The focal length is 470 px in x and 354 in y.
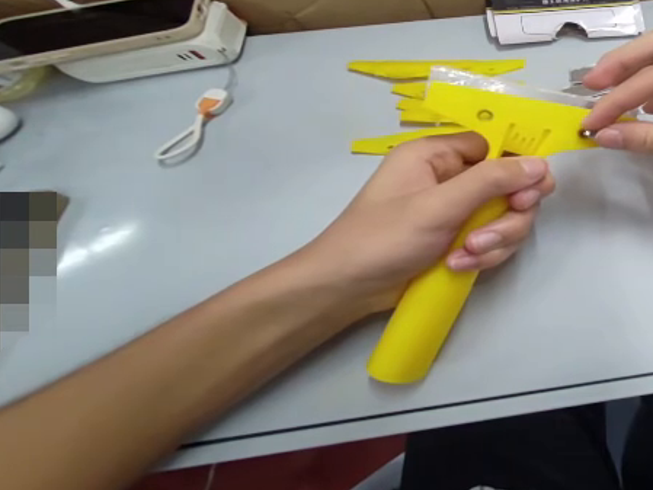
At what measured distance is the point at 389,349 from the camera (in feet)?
0.844

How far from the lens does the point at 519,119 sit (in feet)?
0.656

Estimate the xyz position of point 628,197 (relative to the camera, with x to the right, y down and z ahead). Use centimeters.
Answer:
(15.6, -2.6, 24.6)

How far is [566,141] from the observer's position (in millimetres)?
197

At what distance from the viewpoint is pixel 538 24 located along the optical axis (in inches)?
12.23

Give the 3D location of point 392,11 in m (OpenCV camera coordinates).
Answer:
(0.030, -0.264, 0.413)

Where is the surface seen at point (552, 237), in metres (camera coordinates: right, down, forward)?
(0.110, 0.003, 0.259)

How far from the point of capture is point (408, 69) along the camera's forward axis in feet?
1.216

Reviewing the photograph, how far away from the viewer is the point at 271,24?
463mm

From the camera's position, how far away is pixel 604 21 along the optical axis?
0.287 metres

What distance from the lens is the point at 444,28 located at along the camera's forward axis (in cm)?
38.4

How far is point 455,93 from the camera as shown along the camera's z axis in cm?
20.4
